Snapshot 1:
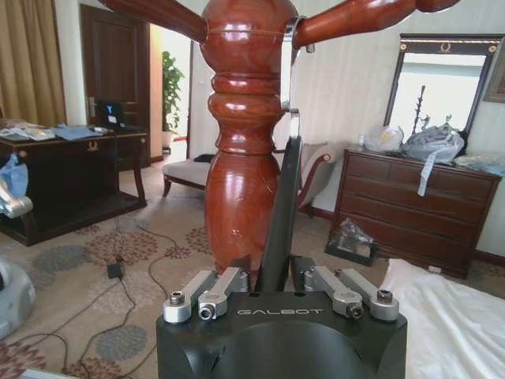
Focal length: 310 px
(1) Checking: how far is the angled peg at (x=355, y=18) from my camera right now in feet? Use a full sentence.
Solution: The distance from the camera to the angled peg at (x=355, y=18) comes out to 0.7 ft.
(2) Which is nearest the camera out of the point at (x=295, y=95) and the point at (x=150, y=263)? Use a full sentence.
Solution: In this photo, of the point at (x=295, y=95) and the point at (x=150, y=263), the one closer to the camera is the point at (x=150, y=263).
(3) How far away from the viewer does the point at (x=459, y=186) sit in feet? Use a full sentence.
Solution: The picture puts the point at (x=459, y=186) at a depth of 8.0 ft.
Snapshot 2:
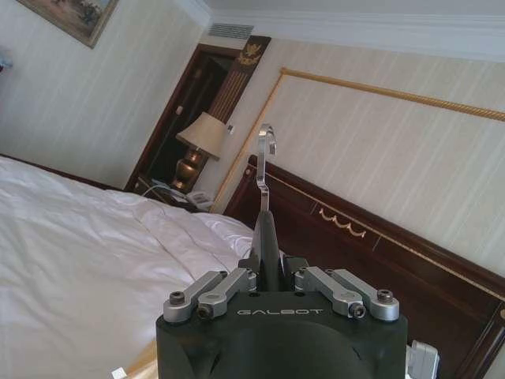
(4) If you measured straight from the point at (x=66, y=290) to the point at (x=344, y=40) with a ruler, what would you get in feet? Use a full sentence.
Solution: The Euclidean distance from the point at (x=66, y=290) to the point at (x=344, y=40) measures 8.3 ft.
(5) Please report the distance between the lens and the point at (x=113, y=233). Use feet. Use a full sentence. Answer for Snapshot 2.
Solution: The depth of the point at (x=113, y=233) is 4.1 ft.
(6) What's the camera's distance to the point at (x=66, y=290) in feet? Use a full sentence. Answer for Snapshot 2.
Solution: The point at (x=66, y=290) appears at a camera distance of 2.5 ft.
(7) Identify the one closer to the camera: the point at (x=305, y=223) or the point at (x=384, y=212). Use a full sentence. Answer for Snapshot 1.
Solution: Checking the point at (x=305, y=223) against the point at (x=384, y=212), the one with less depth is the point at (x=384, y=212).
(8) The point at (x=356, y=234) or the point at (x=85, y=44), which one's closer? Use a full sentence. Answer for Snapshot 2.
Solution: Looking at the point at (x=85, y=44) and the point at (x=356, y=234), the camera sits closer to the point at (x=356, y=234).
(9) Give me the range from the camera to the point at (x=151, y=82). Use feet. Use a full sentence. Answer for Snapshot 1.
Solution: The camera is separated from the point at (x=151, y=82) by 14.7 ft.
